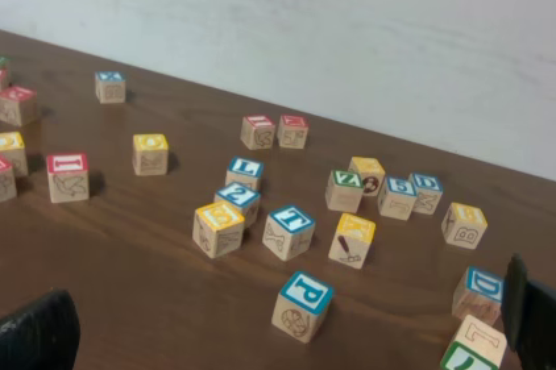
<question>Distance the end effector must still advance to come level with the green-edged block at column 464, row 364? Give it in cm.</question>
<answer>Around 13.3 centimeters to go.</answer>
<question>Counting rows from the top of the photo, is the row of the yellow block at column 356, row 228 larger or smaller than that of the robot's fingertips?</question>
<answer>The row number is smaller for the yellow block at column 356, row 228.</answer>
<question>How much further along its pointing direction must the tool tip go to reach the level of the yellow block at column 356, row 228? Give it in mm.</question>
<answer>Around 237 millimeters forward.</answer>
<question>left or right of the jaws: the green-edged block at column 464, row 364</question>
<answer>From what I can see, right.</answer>
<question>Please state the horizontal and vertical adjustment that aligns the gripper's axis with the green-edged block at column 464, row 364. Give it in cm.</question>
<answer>Move 11.8 centimeters right and 16.5 centimeters down.</answer>
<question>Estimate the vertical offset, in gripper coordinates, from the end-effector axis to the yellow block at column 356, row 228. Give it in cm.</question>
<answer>Go 12.5 centimeters down.</answer>
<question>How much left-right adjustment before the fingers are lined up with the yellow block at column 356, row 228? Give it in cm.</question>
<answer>From here, 5.8 centimeters right.</answer>
